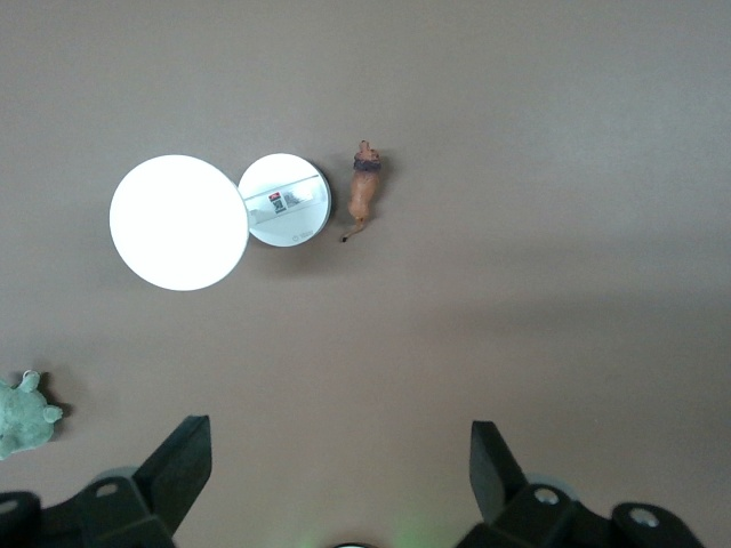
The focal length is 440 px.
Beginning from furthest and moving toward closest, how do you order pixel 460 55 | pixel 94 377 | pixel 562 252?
pixel 94 377 > pixel 562 252 > pixel 460 55

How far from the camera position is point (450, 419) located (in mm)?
644

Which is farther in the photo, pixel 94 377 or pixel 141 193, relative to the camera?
pixel 94 377

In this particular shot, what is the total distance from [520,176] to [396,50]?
0.226 m

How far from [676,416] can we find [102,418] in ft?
2.777

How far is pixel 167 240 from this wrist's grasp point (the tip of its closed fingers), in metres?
0.290

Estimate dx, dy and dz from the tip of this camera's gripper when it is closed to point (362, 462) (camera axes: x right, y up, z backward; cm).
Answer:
(0.1, -21.3, -49.6)

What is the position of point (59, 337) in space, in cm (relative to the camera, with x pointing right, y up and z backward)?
(-45.1, -8.5, -63.9)

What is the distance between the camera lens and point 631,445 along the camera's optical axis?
2.109ft

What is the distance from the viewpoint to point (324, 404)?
0.645m

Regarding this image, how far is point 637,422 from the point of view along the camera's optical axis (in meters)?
0.636

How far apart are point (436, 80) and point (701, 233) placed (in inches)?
16.06

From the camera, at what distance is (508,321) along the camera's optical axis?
61.5cm

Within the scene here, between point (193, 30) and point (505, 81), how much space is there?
0.403 meters

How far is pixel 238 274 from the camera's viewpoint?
2.019 ft

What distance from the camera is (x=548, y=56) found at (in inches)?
21.80

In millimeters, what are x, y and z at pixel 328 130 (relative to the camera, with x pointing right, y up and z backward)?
(-53, 194, -578)

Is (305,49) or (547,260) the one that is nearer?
(305,49)

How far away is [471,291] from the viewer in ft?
2.000

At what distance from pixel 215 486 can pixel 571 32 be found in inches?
31.74

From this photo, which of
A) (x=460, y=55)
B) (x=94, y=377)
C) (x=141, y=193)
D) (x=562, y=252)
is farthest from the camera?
(x=94, y=377)

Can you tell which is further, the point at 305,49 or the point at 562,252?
the point at 562,252

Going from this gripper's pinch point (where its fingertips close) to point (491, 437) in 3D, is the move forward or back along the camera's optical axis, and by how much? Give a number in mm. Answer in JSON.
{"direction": "back", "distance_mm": 30}

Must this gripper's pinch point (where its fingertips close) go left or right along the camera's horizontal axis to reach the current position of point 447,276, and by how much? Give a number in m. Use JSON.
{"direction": "right", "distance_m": 0.117}

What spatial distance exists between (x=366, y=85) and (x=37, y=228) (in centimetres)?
49.4

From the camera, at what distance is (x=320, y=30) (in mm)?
556

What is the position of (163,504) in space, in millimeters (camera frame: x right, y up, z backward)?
(-55, -61, -118)
